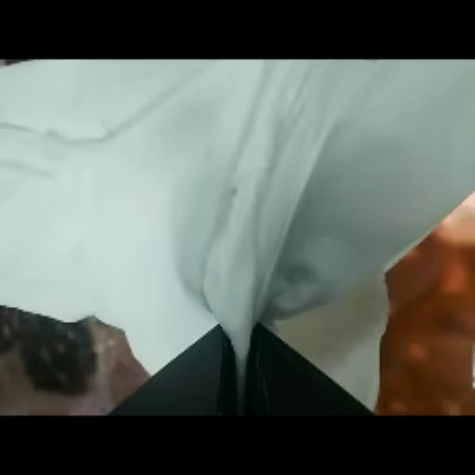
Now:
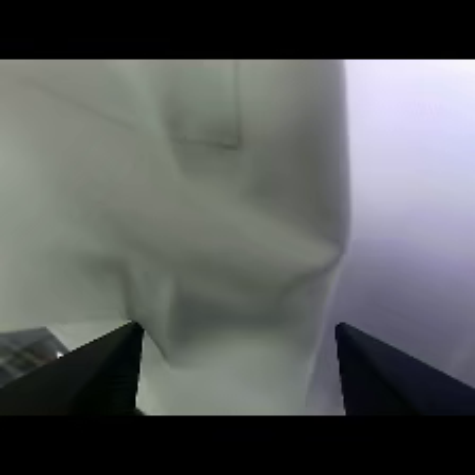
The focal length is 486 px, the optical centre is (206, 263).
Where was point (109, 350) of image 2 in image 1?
on the gripper
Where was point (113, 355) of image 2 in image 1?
on the gripper
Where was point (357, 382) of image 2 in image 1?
on the gripper
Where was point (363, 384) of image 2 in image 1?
on the gripper
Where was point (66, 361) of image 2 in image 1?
on the gripper
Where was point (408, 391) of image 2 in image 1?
on the gripper
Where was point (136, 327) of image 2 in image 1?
on the gripper
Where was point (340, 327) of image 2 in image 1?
on the gripper
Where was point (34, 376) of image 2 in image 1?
on the gripper
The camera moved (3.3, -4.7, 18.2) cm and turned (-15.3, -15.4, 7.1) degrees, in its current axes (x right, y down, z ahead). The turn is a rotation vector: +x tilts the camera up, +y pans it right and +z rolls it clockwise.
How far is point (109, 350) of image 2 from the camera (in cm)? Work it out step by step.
In image 1: it moves with the camera, so can't triangulate
Estimated depth: about 13.5 cm
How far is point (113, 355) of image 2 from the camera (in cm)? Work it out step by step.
In image 1: it moves with the camera, so can't triangulate
Estimated depth: about 13.5 cm
